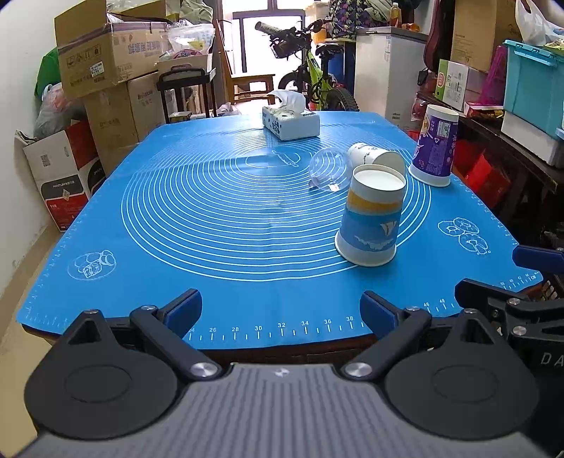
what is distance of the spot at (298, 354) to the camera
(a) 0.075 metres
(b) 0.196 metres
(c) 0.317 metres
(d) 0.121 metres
b
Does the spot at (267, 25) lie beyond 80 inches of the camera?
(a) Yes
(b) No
b
